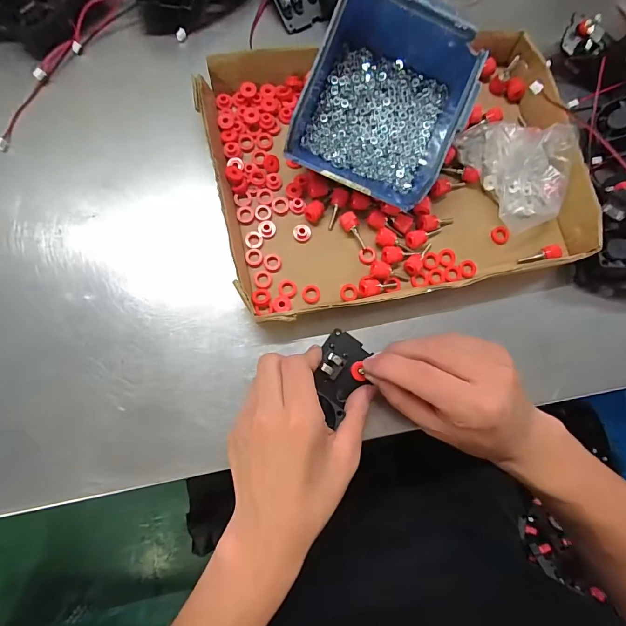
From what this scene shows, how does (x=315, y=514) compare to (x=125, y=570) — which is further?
(x=125, y=570)

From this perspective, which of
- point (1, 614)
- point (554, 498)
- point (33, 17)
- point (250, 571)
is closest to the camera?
point (250, 571)

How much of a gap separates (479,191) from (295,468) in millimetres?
301

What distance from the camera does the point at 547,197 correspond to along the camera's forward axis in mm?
337

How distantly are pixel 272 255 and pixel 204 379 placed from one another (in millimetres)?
121

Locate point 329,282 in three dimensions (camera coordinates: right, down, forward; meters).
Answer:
(0.015, -0.027, 0.330)

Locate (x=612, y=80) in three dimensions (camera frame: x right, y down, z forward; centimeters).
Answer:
(30.8, -23.9, 37.4)

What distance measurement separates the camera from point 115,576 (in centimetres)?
104.5

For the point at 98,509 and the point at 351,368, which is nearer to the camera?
the point at 351,368

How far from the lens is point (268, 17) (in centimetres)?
36.0

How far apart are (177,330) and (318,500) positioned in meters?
0.177

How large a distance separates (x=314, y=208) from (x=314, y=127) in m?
0.071

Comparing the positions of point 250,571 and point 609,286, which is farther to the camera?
point 609,286

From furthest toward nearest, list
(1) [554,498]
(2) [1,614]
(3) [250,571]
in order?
(2) [1,614] > (1) [554,498] > (3) [250,571]

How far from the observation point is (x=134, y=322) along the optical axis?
30.7cm

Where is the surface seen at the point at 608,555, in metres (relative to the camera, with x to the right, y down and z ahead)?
(0.209, 0.172, 0.258)

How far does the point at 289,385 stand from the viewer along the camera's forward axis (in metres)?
0.243

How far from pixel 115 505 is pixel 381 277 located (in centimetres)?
116.2

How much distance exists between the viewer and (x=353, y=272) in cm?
32.9

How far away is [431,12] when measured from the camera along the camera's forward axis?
0.272 meters

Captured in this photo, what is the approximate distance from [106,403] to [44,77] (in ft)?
0.964

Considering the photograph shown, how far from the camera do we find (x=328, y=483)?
23.6 cm

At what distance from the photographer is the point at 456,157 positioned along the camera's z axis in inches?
13.40
